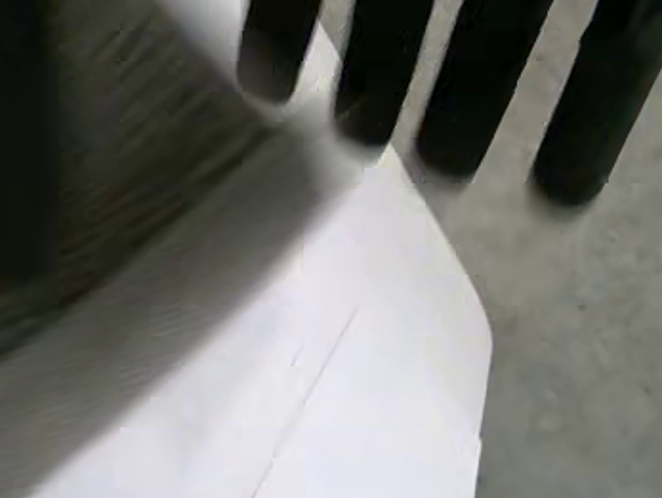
How far is pixel (647,134) from where the picture was taken, in centimetres? Return JSON.
=> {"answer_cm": 54.2}
Compared with pixel (296,415), is pixel (176,437) closer to the camera? Return JSON.
=> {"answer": true}
I want the depth gap: how far behind pixel (315,329) is pixel (382,189), in centimetres? Return JSON.
=> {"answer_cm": 17.9}
